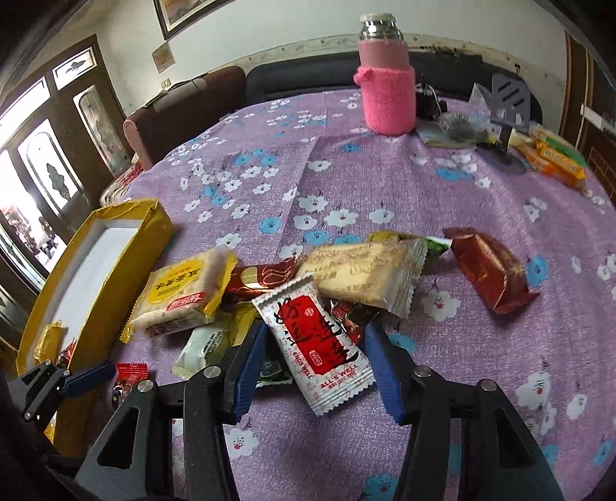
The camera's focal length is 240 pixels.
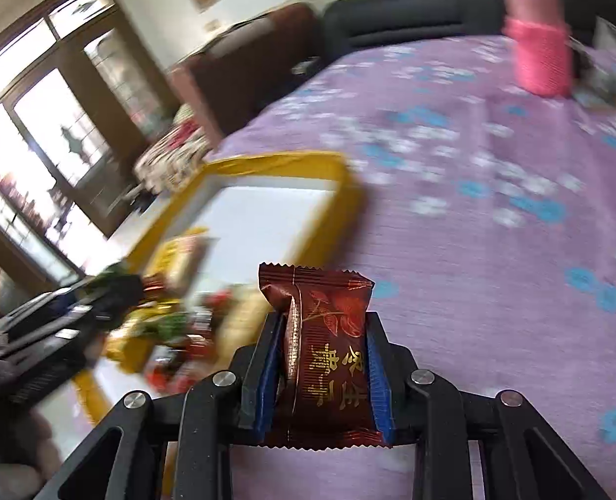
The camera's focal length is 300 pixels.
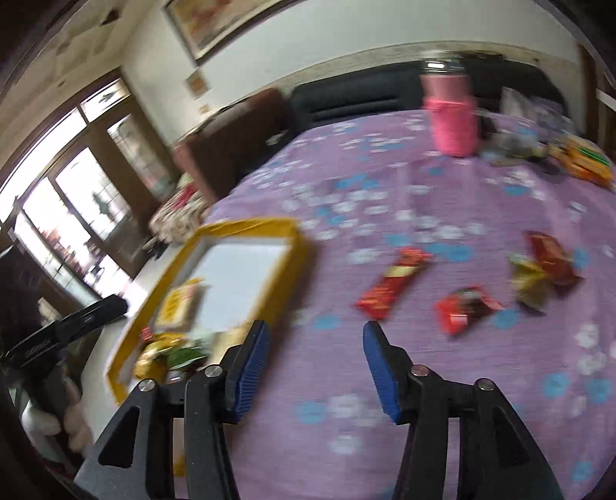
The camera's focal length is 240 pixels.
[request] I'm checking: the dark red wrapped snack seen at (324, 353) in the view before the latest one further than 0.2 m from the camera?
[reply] No.
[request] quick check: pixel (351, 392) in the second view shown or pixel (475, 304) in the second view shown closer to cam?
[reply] Pixel (351, 392) in the second view shown.
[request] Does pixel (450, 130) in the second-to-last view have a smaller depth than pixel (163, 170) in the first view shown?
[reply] Yes.
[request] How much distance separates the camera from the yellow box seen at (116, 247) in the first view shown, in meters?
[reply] About 0.247 m.
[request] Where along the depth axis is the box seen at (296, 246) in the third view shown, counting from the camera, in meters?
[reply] About 0.253 m.
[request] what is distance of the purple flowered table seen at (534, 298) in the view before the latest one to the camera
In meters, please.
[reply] About 0.152 m.
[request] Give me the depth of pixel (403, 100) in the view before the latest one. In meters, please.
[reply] About 0.372 m.
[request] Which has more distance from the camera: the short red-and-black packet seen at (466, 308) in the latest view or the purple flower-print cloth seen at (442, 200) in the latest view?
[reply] The purple flower-print cloth.
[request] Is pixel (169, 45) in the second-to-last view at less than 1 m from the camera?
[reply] No.
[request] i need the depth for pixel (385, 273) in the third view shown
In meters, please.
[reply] About 0.226 m.
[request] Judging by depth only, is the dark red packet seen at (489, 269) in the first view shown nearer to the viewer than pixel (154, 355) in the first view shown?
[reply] Yes.
